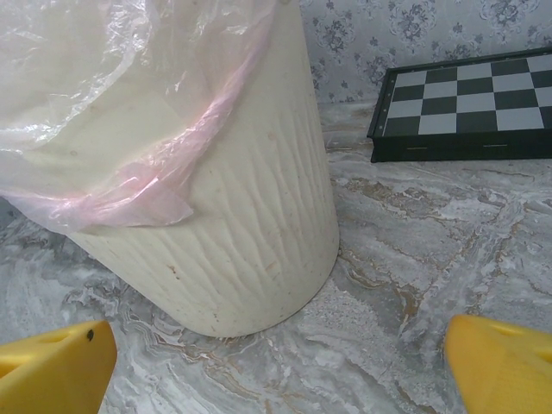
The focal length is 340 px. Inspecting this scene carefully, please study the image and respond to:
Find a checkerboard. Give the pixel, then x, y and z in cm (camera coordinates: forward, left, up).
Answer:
(466, 103), at (40.5, -22.9, 12.5)

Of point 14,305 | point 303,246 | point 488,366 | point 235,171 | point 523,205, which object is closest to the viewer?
point 488,366

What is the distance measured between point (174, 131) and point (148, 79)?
0.094 feet

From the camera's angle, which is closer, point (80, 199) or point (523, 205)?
point (80, 199)

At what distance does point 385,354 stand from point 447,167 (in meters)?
0.236

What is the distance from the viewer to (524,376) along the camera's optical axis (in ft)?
0.215

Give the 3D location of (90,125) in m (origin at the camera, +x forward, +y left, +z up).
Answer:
(0.144, 0.080, 0.035)

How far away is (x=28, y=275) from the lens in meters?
0.498

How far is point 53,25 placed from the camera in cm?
11.3

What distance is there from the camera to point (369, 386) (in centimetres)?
25.8

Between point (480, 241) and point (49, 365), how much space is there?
34.4 cm

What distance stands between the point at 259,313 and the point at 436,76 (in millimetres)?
406

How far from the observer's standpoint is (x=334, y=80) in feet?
1.934

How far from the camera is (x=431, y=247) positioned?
0.327 m

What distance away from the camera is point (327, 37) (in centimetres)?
54.1

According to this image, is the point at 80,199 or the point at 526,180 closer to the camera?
the point at 80,199

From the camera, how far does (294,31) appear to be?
199 millimetres

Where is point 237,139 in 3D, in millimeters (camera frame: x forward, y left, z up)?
(182, 21, 37)
